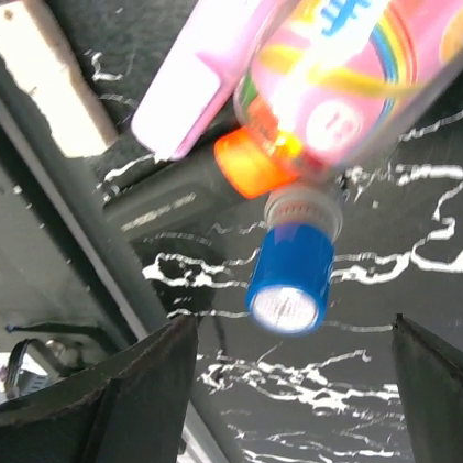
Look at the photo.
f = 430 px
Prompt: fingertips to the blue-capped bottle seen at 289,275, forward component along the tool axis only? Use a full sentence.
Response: Only counting the approach direction, the blue-capped bottle seen at 289,275 is forward of the fingertip plane by 0.5 centimetres.

